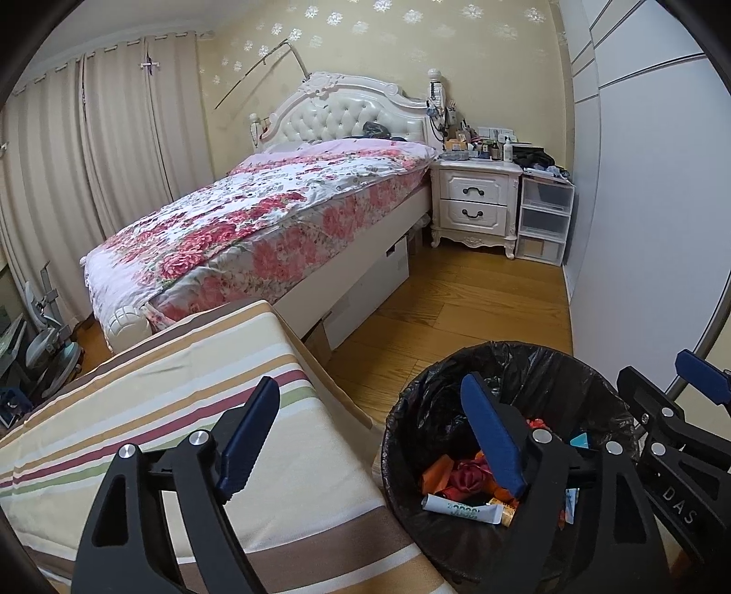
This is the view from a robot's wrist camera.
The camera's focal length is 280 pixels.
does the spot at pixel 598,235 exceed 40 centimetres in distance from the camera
yes
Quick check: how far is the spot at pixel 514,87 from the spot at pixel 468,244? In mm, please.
1175
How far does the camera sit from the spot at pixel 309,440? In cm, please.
16.8
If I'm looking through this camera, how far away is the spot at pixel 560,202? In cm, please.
124.6
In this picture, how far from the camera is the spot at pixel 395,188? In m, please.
1.174
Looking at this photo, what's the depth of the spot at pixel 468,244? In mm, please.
1630
